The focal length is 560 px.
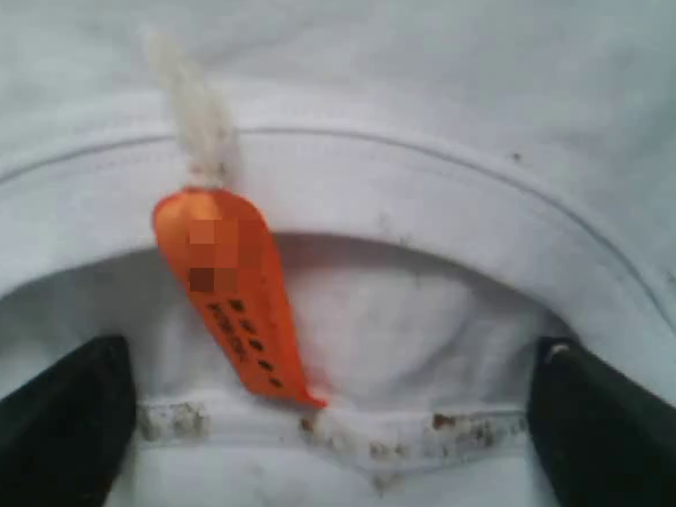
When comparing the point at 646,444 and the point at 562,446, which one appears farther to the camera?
the point at 562,446

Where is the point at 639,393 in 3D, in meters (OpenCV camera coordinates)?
(0.049, 0.023, 0.094)

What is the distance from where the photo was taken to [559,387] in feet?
0.356

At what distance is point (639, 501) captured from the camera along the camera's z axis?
0.279 ft

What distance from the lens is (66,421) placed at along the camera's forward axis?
0.093m

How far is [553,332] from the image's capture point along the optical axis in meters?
0.116

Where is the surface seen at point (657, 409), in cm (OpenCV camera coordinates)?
(4.9, 2.4, 8.9)

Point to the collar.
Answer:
[446,204]

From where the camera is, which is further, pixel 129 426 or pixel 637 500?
pixel 129 426

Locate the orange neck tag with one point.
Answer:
(235, 299)

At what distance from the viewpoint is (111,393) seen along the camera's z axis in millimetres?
108

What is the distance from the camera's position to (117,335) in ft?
0.378

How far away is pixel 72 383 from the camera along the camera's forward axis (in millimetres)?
95

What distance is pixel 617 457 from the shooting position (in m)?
0.091

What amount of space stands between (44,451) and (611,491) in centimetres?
8.9

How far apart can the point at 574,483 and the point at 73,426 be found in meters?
0.088

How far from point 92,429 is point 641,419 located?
0.090 metres
